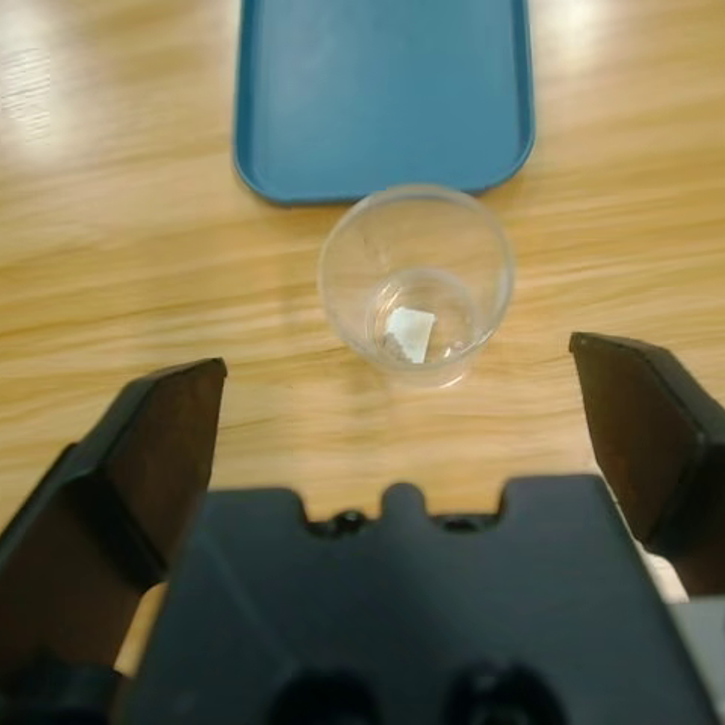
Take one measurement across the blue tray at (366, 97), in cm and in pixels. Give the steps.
Physical size ~ 17.5 cm
Edges: (236, 101), (532, 101)
Apparent size = 532 - 236 = 296 px
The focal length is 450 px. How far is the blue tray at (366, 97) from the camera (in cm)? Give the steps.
Distance from the camera = focal length * physical size / apparent size = 450 * 17.5 / 296 = 26.6 cm
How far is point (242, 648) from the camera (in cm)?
4.7
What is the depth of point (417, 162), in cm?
25.8
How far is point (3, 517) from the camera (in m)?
0.262
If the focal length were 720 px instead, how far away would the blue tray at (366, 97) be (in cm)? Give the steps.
Distance from the camera = focal length * physical size / apparent size = 720 * 17.5 / 296 = 42.6 cm
